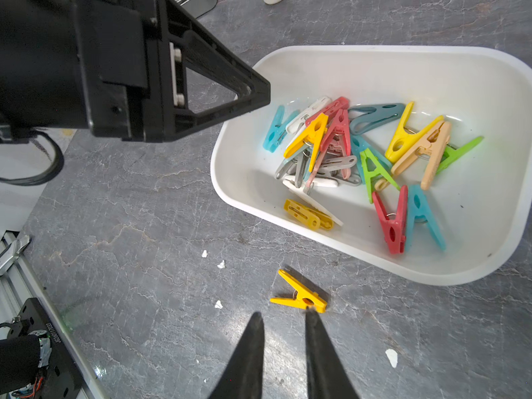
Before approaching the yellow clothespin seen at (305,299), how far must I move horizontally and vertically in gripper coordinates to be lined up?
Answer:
24mm to the right / 94mm down
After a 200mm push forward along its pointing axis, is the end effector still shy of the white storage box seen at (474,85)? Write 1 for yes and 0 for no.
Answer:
0
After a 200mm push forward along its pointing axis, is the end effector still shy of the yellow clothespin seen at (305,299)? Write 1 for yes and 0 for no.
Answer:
0
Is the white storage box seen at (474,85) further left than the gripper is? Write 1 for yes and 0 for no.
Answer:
0
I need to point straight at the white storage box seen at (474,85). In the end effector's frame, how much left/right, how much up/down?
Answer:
151mm to the right / 80mm up
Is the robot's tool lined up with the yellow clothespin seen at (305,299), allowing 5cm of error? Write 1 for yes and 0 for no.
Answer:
0
